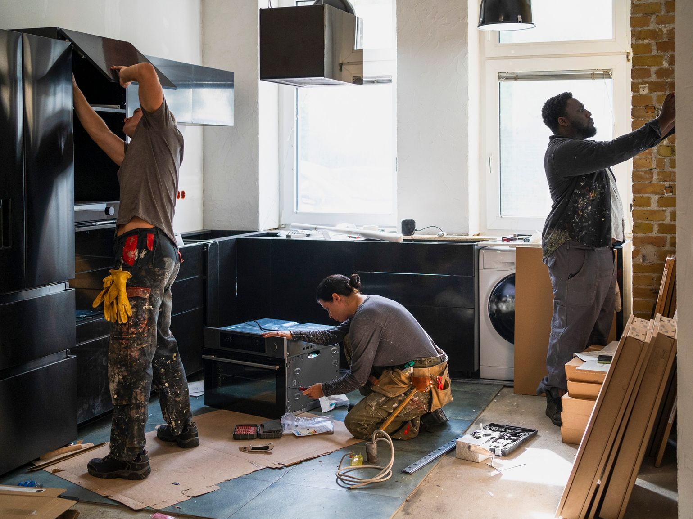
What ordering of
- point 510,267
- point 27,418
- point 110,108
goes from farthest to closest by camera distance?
point 510,267, point 110,108, point 27,418

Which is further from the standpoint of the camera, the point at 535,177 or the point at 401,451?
the point at 535,177

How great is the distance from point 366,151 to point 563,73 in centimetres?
147

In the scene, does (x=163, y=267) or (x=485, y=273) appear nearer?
(x=163, y=267)

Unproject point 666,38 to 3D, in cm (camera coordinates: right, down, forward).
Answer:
(152, -105, 369)

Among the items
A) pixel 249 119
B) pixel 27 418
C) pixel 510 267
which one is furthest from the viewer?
pixel 249 119

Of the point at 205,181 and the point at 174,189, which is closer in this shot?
the point at 174,189

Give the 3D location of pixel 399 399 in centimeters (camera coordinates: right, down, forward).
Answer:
(25, 67, 378)

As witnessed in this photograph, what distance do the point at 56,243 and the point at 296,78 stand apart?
59.8 inches

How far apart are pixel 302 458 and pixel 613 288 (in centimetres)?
182

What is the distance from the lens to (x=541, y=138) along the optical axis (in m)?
5.27

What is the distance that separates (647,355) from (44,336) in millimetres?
2468

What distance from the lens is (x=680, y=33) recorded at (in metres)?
2.29

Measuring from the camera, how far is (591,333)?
13.6ft

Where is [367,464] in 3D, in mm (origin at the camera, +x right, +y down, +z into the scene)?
(92, 888, 3400)

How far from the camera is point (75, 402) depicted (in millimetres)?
3637

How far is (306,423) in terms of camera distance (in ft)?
12.9

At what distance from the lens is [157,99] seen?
330 centimetres

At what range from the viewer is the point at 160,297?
3.43 m

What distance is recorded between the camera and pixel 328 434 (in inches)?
151

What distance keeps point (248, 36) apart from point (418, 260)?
6.96 ft

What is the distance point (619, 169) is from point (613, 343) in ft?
5.15

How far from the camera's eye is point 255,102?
5.66 m
